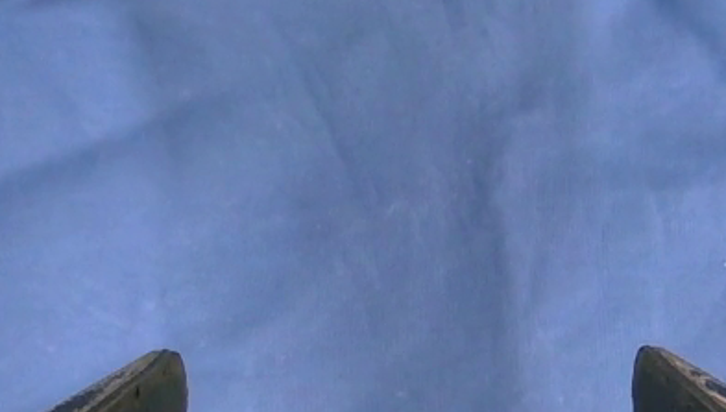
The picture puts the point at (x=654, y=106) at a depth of 26.7 centimeters.
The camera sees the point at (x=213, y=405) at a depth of 28.8 centimeters.
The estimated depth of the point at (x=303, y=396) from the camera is 28.8 centimeters.
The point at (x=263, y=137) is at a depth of 28.0 centimeters.
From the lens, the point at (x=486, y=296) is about 28.3 centimeters away.
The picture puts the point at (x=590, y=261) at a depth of 27.7 centimeters.
